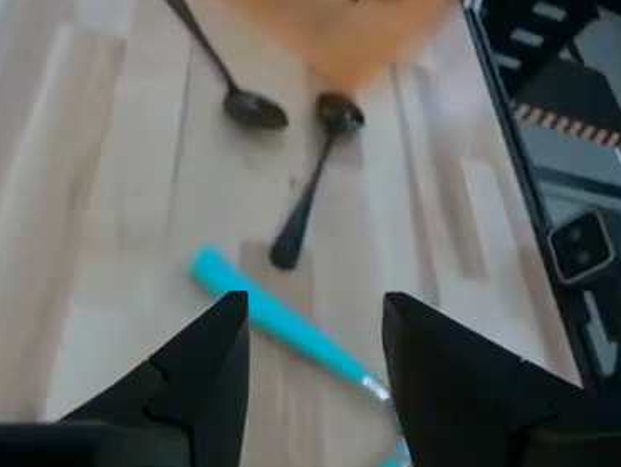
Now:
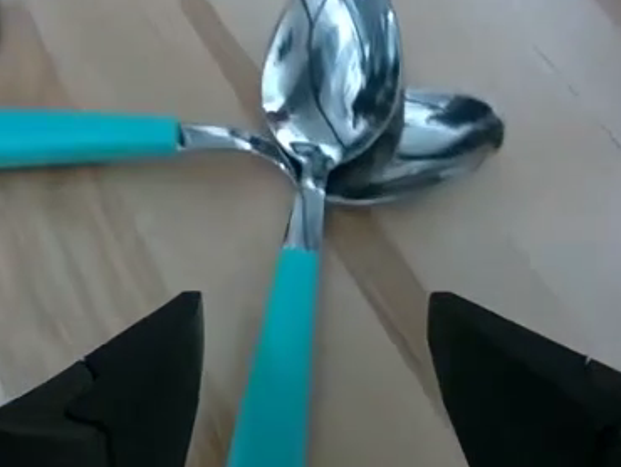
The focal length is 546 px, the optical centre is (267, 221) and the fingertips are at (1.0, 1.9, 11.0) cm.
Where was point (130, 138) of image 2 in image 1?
[334, 358]
